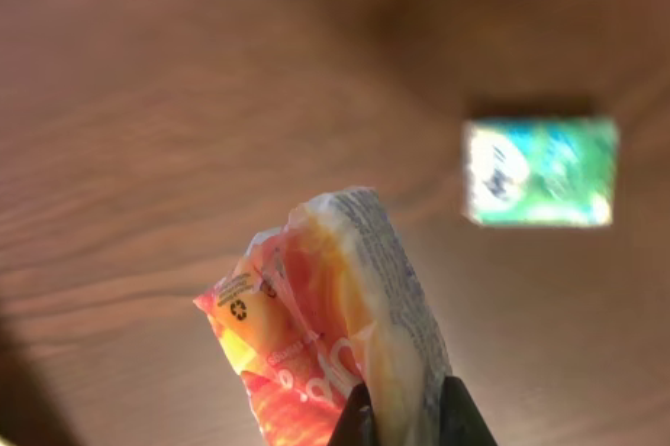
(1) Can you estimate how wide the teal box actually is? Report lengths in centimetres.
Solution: 7.7
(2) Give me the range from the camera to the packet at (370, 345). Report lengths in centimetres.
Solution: 8.7
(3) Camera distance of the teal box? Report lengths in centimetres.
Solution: 24.4
